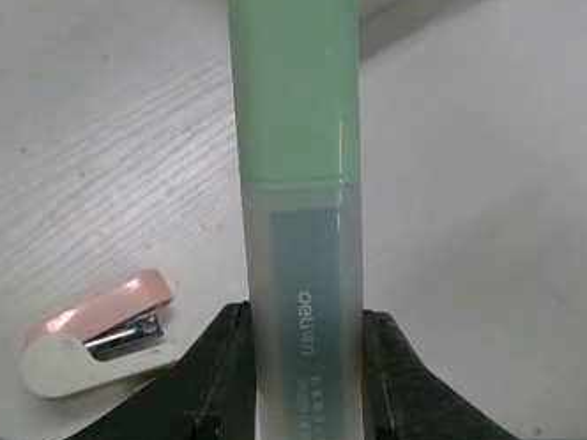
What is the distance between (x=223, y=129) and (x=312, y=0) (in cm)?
22.9

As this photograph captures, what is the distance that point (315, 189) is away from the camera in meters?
0.126

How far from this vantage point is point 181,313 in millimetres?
316

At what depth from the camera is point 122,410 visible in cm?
9.1

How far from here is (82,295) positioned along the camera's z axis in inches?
12.23

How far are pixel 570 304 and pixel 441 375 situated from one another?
3.31 inches

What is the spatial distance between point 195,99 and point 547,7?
8.64 inches

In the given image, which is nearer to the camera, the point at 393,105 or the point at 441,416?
the point at 441,416

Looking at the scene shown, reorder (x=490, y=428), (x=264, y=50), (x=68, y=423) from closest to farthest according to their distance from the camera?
(x=490, y=428) < (x=264, y=50) < (x=68, y=423)

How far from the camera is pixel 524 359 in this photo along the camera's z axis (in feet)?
1.118

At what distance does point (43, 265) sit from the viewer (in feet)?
1.022

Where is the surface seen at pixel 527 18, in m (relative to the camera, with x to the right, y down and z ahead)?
(0.138, -0.119, 0.403)

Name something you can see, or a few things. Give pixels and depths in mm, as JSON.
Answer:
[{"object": "light green marker", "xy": [296, 168], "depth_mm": 125}]

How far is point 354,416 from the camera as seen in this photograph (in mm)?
138

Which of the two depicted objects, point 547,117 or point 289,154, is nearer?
point 289,154

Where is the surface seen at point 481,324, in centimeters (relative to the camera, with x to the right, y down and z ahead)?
(9.5, 5.3, 34.2)

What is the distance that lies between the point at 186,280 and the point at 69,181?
7.0cm

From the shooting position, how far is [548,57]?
398mm
